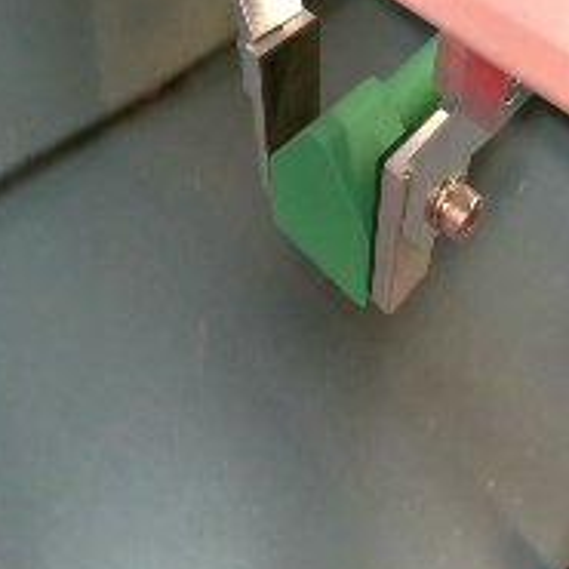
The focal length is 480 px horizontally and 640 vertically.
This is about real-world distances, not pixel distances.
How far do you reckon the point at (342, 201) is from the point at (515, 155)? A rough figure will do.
Estimated: 12 centimetres.

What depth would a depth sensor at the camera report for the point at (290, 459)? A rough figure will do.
Roughly 15 centimetres from the viewpoint.

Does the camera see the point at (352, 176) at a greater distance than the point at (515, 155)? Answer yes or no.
No.

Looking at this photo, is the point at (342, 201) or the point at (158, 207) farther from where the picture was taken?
My answer is the point at (158, 207).

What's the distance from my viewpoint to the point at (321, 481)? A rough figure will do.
Maybe 14 centimetres.

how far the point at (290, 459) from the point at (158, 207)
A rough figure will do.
Just about 9 centimetres.

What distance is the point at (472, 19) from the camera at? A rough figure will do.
The camera is 7 centimetres from the point at (472, 19).

